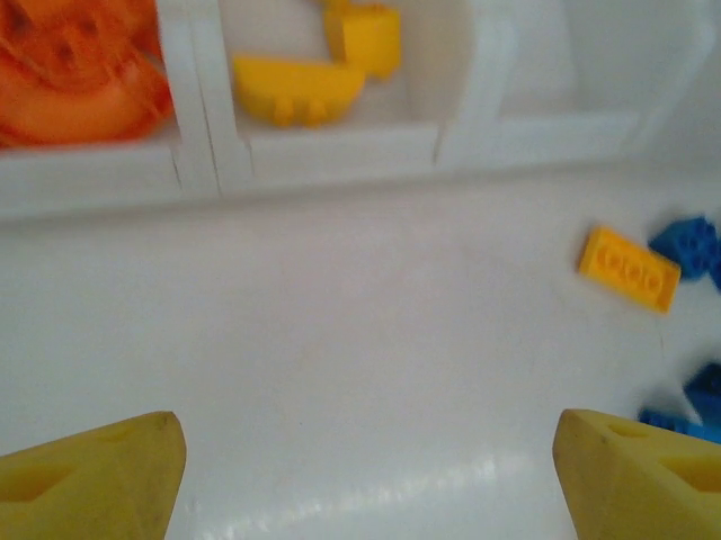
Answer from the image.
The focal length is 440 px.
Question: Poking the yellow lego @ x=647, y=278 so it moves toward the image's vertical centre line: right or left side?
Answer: right

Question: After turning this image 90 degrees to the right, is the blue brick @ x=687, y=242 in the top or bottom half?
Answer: bottom

